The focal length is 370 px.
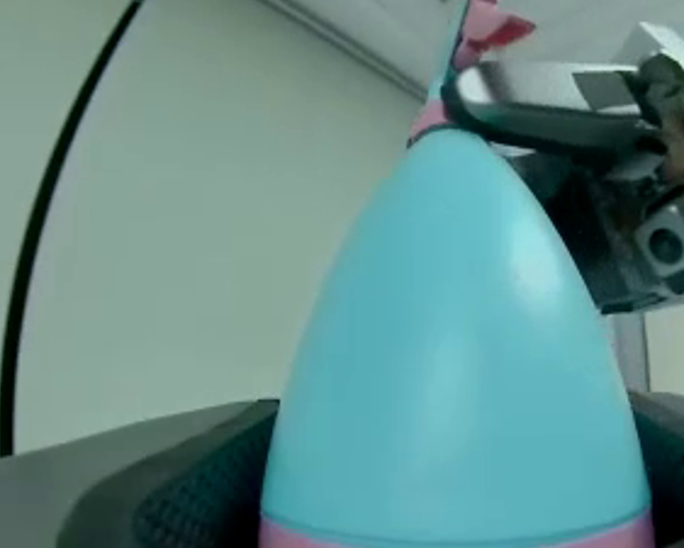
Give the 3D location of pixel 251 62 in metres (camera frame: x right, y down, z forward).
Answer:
(-0.342, -0.714, 1.169)

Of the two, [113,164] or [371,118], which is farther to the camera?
[371,118]

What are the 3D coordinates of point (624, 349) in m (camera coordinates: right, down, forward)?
(1.785, 0.564, 1.946)

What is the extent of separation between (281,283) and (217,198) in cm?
32.0

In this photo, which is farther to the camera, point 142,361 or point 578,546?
point 142,361

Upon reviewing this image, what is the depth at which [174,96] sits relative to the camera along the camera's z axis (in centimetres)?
102.6

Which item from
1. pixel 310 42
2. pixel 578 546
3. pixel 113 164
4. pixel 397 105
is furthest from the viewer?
pixel 397 105

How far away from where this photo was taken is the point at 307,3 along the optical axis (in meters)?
1.30

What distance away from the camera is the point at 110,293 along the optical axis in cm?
92.4

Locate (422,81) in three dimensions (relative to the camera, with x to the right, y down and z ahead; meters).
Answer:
(0.377, -0.977, 1.674)

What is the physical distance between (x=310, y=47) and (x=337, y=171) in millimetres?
522

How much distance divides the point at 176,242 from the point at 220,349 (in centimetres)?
31.6

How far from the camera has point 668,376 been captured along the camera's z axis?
1.44 metres

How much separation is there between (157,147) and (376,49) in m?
1.08

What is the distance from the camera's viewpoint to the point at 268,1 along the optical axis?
1.20 metres

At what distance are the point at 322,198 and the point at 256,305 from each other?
1.422 feet

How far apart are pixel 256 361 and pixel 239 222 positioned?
411 millimetres

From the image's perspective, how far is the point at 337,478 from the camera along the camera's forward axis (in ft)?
0.25

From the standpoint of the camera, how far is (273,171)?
120.0 centimetres

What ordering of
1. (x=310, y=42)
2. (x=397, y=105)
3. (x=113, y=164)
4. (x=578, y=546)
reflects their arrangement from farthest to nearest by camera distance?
(x=397, y=105), (x=310, y=42), (x=113, y=164), (x=578, y=546)

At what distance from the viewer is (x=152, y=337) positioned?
0.97 m

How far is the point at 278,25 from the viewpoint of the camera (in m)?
1.23

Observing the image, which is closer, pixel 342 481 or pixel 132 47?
pixel 342 481
